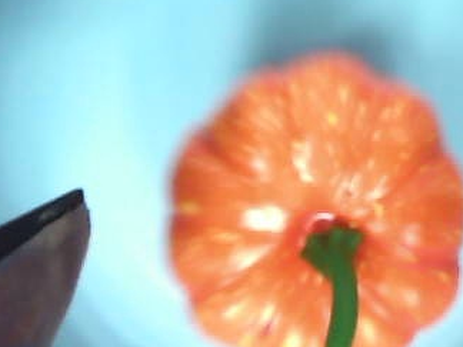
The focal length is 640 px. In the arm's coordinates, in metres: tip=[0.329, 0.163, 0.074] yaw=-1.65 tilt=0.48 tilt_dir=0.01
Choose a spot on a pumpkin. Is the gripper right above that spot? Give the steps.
Pumpkin: at (316, 230)
Spot straight below the gripper: (318, 203)
Error right in the image ≈ 0.000 m
Error up in the image ≈ -0.006 m
Image right, in the arm's axes = (cos(yaw), sin(yaw)) = (cos(-1.65), sin(-1.65)) = (-0.079, -0.997)
Image up, in the arm's axes = (-sin(yaw), cos(yaw)) = (0.997, -0.079)
Move = error right × image right + error up × image up = 0.000 × (-0.079, -0.997) + (-0.006) × (0.997, -0.079) = (-0.006, 0.000) m
New position = tip + move = (0.329, 0.163) + (-0.006, 0.000) = (0.323, 0.163) m
Distance to move = √((-0.006)² + 0.000²) = 0.006 m
Lined up (within 0.02 m)? 0.006 < 0.02, so yes
